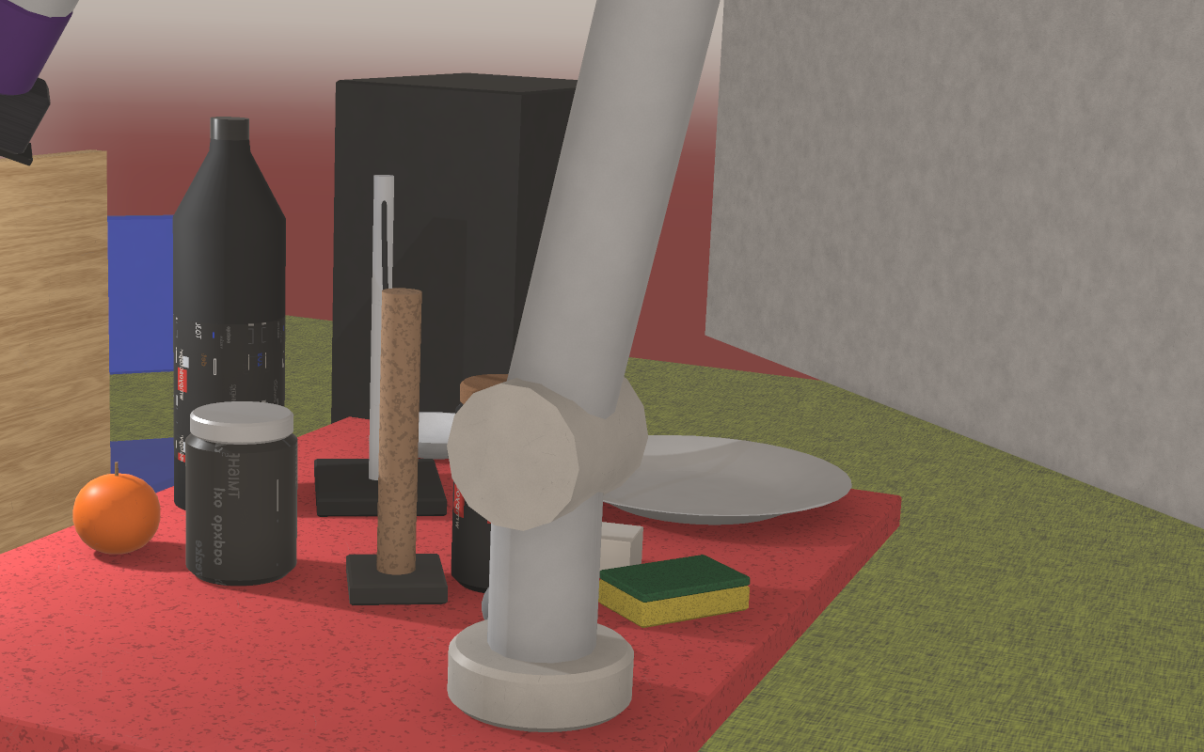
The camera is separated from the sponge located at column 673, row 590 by 4.1 feet.
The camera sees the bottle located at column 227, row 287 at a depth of 4.6 feet.
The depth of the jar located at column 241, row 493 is 4.1 feet.
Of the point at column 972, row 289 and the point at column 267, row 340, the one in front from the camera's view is the point at column 267, row 340.
